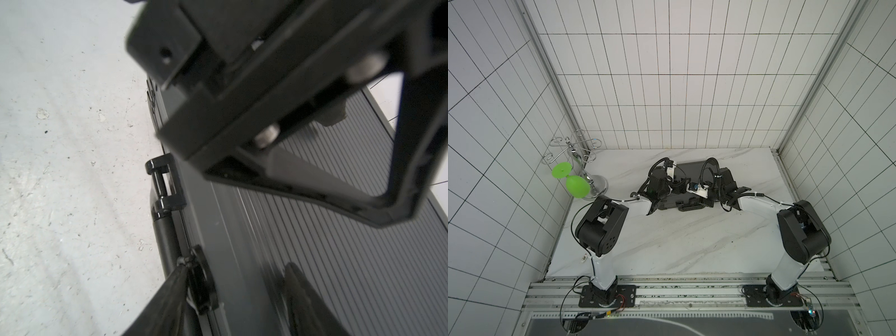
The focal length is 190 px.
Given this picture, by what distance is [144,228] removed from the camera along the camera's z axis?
0.573 ft

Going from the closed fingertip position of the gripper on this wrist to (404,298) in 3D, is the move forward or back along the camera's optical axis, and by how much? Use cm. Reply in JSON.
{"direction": "forward", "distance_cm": 1.9}

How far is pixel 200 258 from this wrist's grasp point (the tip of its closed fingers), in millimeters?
25

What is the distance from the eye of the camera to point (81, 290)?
0.15 metres

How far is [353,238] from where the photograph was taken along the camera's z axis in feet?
0.38

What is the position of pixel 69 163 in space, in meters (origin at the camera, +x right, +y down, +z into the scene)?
(-0.136, -0.004, 0.176)

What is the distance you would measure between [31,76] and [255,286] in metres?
0.26

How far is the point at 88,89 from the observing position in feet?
0.67

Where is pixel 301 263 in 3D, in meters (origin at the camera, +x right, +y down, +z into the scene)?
(0.043, 0.048, 0.100)

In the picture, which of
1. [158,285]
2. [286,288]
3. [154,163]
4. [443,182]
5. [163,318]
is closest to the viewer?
[163,318]

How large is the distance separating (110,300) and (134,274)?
0.02 meters

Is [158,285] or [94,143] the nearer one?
[158,285]

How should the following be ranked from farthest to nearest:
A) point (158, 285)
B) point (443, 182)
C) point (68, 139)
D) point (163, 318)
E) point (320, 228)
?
1. point (443, 182)
2. point (68, 139)
3. point (158, 285)
4. point (320, 228)
5. point (163, 318)

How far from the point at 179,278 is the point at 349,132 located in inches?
6.48

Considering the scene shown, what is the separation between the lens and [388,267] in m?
0.12

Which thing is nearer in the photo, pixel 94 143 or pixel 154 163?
pixel 154 163

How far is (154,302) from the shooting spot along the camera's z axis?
6.7 cm

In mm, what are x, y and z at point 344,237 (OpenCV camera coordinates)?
(76, 41, 114)

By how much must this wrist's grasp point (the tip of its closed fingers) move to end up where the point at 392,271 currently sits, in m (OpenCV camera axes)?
(0.100, 0.013, 0.022)

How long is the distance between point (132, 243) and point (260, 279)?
125 millimetres

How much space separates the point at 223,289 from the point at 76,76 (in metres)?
0.24

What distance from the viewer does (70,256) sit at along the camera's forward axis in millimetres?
154

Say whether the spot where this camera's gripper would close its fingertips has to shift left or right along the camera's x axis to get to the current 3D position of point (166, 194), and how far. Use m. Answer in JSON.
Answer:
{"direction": "left", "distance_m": 0.050}

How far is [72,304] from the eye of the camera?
144 mm

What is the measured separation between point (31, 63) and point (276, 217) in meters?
0.27

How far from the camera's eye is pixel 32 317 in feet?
0.45

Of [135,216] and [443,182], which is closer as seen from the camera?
[135,216]
